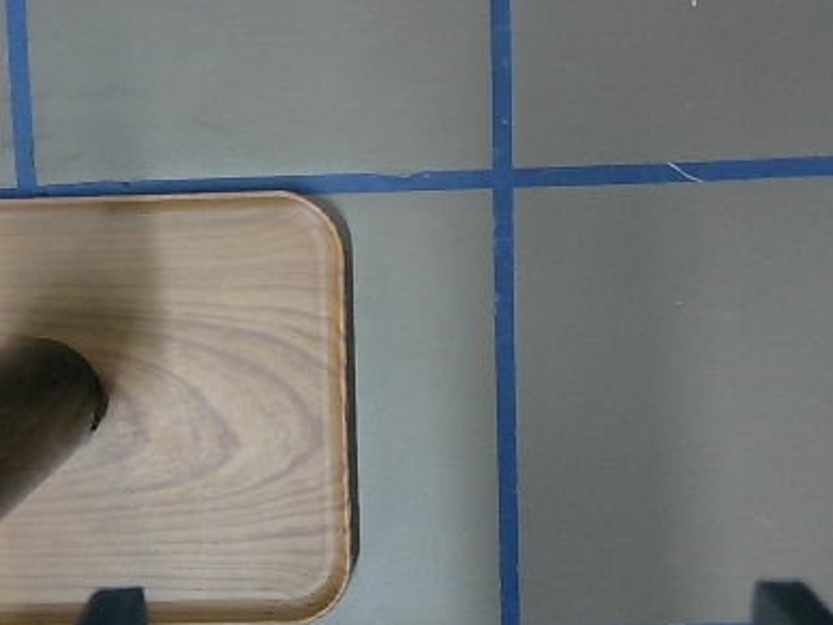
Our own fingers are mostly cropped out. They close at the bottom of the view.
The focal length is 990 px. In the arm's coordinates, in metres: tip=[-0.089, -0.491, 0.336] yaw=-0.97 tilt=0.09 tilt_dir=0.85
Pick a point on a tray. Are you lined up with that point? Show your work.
Tray: at (210, 491)
Spot straight below the gripper: (411, 349)
Offset right in the picture ≈ -0.106 m
Offset up in the picture ≈ -0.073 m
Picture right, in the arm's axes = (cos(yaw), sin(yaw)) = (cos(-0.97), sin(-0.97)) = (0.565, -0.825)
Picture up, in the arm's axes = (-sin(yaw), cos(yaw)) = (0.825, 0.565)
Move = offset right · picture right + offset up · picture up = -0.106 · (0.565, -0.825) + (-0.073) · (0.825, 0.565) = (-0.120, 0.046) m
New position = tip + move = (-0.089, -0.491) + (-0.120, 0.046) = (-0.209, -0.445) m
Distance to move = √((-0.120)² + 0.046²) = 0.129 m
Lined up (within 0.02 m)? 0.129 ≥ 0.02, so no
